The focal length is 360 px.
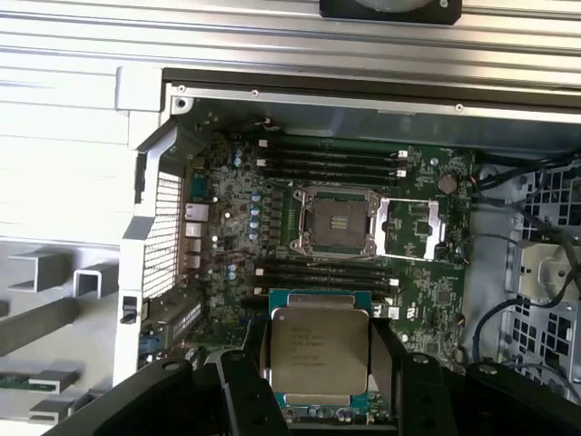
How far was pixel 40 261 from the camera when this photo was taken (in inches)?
15.02

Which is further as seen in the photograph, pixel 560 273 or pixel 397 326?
pixel 397 326

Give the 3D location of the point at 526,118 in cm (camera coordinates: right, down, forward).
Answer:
(16.0, -7.0, 24.1)

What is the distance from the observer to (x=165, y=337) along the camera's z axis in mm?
293

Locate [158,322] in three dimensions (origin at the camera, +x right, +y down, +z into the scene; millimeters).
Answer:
(-109, 82, 294)

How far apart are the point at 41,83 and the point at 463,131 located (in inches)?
18.38

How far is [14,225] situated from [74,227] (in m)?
0.075

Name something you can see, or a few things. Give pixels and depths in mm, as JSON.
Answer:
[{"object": "cpu", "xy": [320, 349], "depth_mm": 157}, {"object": "green motherboard", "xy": [228, 263], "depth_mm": 393}]

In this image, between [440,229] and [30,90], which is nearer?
[440,229]

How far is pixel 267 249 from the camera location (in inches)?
15.52

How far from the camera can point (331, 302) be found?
0.160m

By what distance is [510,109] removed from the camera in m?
0.240

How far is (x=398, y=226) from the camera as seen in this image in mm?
393

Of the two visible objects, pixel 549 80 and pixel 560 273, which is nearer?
pixel 560 273

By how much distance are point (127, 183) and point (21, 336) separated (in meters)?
0.185

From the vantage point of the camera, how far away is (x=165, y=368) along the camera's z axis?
3.99 inches

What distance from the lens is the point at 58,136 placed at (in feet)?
1.372

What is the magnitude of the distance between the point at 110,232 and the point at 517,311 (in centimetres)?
47.4
